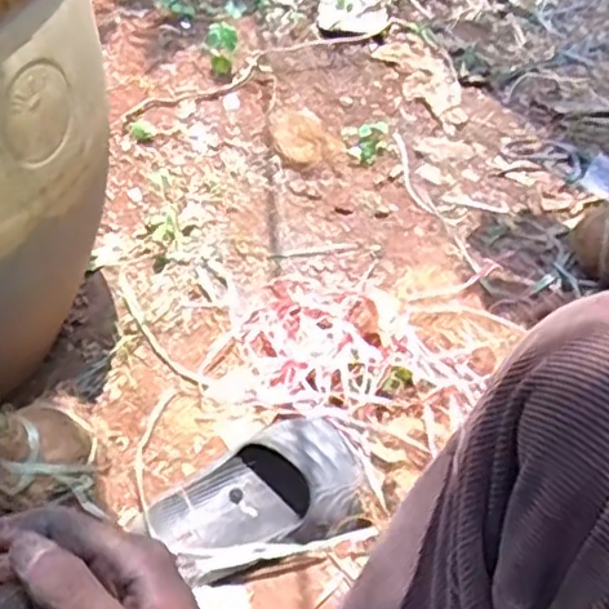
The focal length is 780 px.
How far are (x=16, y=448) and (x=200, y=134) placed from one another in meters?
0.642

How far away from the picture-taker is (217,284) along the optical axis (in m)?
0.979

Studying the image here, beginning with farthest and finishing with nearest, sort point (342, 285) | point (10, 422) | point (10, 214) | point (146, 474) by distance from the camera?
1. point (342, 285)
2. point (146, 474)
3. point (10, 422)
4. point (10, 214)

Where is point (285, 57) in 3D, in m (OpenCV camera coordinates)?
(-0.034, -0.442, 1.353)

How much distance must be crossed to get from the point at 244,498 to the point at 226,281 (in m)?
0.304

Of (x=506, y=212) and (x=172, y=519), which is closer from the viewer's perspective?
(x=172, y=519)

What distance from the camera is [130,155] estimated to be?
112.8cm

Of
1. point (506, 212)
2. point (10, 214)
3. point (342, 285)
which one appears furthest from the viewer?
point (506, 212)

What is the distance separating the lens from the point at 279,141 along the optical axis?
3.892 feet

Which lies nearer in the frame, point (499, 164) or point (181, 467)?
point (181, 467)

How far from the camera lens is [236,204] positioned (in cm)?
109.8

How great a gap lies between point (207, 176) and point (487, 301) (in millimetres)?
433

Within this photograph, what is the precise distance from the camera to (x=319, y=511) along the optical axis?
28.55 inches

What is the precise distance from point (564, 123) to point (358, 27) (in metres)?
0.407

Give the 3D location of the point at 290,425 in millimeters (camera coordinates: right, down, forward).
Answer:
(-15, 120, 799)

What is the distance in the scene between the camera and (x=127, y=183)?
109.1 cm

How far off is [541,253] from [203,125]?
0.538 m

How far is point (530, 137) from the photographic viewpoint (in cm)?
130.4

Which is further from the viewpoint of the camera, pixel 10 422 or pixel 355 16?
pixel 355 16

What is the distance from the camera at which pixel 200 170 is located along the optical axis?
113.1cm

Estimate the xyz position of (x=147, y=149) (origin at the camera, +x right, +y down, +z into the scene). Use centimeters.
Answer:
(-23.7, -23.5, 114.1)

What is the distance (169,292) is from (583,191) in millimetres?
671

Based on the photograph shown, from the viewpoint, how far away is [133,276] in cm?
97.5
